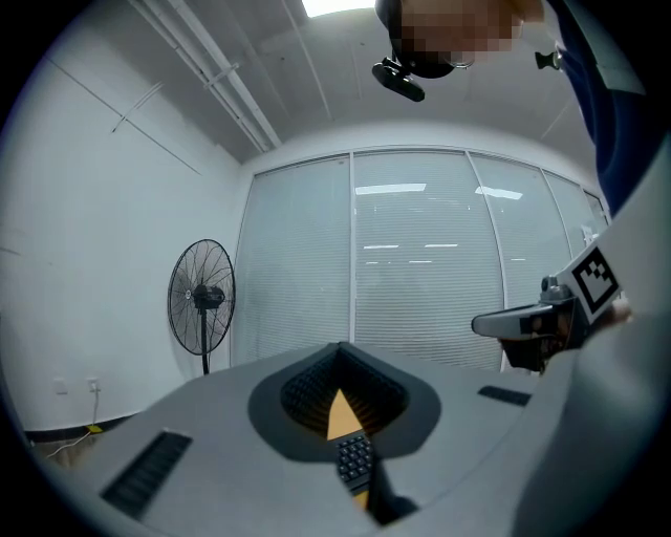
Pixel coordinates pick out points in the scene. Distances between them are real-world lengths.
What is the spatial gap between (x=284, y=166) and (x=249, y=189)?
1.472 feet

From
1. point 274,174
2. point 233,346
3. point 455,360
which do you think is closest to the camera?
point 455,360

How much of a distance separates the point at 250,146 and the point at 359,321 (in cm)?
232.0

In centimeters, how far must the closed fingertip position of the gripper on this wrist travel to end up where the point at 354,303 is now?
93.7

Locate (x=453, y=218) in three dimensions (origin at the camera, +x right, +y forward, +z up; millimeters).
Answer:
(848, 975, 360)

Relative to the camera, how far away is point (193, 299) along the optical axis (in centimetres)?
83.4

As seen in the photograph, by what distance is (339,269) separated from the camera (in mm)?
1098

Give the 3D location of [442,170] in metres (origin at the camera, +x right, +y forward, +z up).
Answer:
(0.884, 1.052, 0.816)

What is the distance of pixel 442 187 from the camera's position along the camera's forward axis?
1.031m

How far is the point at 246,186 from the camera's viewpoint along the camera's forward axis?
1462 mm

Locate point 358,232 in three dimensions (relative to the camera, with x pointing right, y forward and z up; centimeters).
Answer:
(15.2, 112.0, 25.8)

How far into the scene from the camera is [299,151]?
1.395m

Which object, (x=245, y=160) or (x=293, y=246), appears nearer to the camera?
(x=293, y=246)

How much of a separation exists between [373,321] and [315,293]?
1.456 feet

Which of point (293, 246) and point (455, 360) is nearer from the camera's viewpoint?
point (455, 360)

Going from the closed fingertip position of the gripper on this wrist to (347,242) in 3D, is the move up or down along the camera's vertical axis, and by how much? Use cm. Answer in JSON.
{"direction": "up", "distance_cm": 23.4}

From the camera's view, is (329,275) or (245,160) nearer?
(329,275)

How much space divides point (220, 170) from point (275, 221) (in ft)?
2.951

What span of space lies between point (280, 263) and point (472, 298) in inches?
55.26

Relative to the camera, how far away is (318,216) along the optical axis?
1.215 m

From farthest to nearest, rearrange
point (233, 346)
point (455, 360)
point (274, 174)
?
point (274, 174) > point (233, 346) > point (455, 360)

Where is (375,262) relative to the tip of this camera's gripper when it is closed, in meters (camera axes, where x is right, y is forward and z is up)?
(0.255, 0.940, 0.089)

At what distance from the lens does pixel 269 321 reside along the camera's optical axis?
1136mm

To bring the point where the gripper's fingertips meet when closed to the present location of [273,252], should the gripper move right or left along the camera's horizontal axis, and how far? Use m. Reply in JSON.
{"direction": "left", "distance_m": 0.533}

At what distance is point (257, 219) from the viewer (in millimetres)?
1355

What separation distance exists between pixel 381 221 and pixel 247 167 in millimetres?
1670

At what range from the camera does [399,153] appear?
1.163 meters
